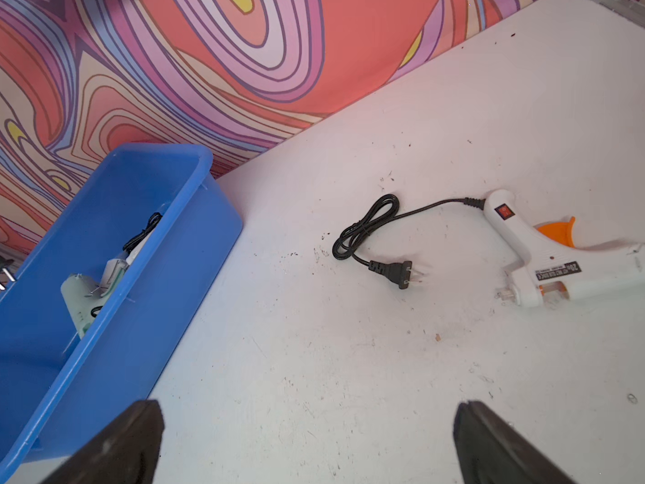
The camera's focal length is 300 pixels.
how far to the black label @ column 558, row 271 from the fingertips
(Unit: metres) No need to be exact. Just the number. 0.26
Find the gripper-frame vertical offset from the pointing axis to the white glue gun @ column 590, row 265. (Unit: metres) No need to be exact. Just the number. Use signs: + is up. -0.03
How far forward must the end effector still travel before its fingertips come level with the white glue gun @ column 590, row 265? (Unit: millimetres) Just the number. 149
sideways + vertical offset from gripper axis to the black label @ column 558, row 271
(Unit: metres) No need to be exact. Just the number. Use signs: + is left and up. -0.20, -0.04
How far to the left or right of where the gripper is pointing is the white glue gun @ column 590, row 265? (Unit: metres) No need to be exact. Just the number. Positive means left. -0.22
